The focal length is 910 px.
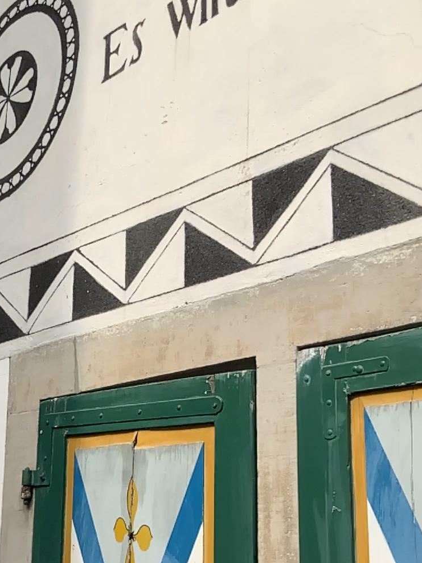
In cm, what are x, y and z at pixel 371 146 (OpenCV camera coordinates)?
(30, -26, 180)

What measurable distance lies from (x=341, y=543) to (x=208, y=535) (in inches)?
13.1

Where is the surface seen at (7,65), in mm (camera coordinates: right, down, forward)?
(-643, -683, 2897)

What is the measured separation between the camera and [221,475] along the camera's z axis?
1.88 metres

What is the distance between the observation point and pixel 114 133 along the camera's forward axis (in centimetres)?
241

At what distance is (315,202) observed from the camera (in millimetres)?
1866

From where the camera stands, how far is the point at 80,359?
2.30 m

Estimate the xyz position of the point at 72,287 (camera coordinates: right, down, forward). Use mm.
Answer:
(-365, 15, 2379)

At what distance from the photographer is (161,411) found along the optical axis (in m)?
2.03

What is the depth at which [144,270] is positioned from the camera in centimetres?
219

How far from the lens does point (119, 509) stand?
6.82 feet

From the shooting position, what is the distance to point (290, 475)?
1.75 m

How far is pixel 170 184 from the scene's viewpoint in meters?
2.19

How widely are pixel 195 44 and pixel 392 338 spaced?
95 cm
